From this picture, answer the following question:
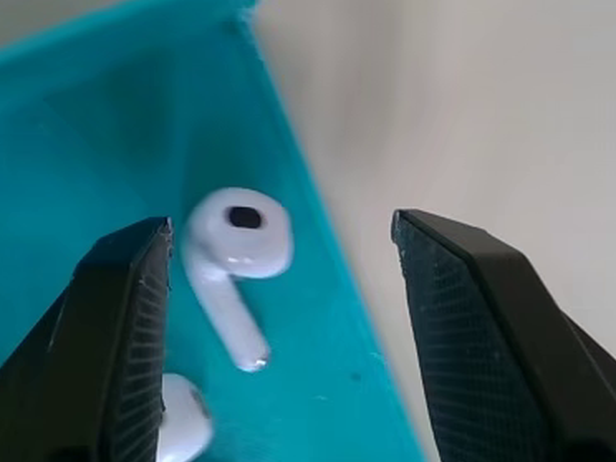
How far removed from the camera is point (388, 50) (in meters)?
0.143

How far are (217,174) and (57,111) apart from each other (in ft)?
0.113

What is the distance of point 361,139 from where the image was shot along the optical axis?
0.469 ft

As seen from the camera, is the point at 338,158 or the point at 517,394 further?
the point at 338,158

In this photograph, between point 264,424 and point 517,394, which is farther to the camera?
point 264,424

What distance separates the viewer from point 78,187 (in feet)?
0.423

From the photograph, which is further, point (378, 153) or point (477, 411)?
point (378, 153)

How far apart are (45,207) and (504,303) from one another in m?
0.093

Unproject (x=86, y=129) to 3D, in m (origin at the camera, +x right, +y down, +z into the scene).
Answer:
(-0.044, -0.020, 0.128)

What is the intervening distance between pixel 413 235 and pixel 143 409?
45 mm

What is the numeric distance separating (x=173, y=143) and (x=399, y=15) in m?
0.057

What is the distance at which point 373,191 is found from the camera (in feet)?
0.474

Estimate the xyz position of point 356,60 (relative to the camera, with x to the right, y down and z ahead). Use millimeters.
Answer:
(10, -37, 141)

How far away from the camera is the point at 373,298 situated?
146 mm

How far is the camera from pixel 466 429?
7.9 centimetres

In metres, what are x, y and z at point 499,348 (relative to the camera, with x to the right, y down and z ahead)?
(0.019, 0.012, 0.070)

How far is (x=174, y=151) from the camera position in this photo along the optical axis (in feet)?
0.432

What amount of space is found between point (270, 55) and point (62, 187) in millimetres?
51

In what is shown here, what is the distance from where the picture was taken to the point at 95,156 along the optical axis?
0.422 ft

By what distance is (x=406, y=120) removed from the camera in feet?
0.476

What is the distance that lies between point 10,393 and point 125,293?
0.016 m
